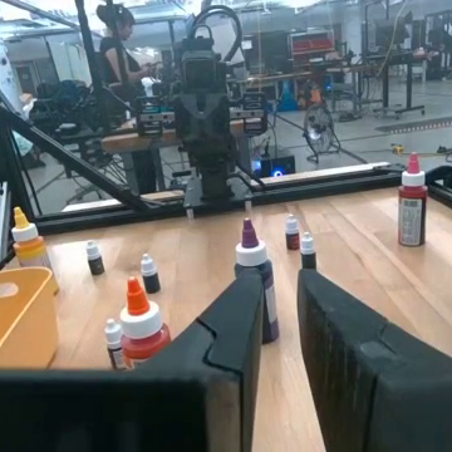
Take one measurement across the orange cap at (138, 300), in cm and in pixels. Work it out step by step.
True size ≈ 2.2 cm
Opposite edges: (138, 281), (138, 314)
Size in the image = 314 - 281 = 33 px
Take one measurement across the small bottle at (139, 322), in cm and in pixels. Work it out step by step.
True size ≈ 2.7 cm
Opposite edges: (122, 323), (162, 321)
Size in the image = √((162 - 122)² + (323 - 321)²) = 40 px
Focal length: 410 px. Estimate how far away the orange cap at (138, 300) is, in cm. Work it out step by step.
Depth = focal length × true size / size in the image = 410 × 2.2 / 33 = 27.3 cm
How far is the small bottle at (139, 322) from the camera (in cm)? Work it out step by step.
Depth = focal length × true size / size in the image = 410 × 2.7 / 40 = 27.7 cm
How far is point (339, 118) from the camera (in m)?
4.323
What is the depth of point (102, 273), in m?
0.572
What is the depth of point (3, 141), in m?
0.692
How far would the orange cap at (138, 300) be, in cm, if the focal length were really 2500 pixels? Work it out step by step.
Depth = focal length × true size / size in the image = 2500 × 2.2 / 33 = 166.7 cm
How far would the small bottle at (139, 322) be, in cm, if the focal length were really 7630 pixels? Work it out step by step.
Depth = focal length × true size / size in the image = 7630 × 2.7 / 40 = 515.0 cm
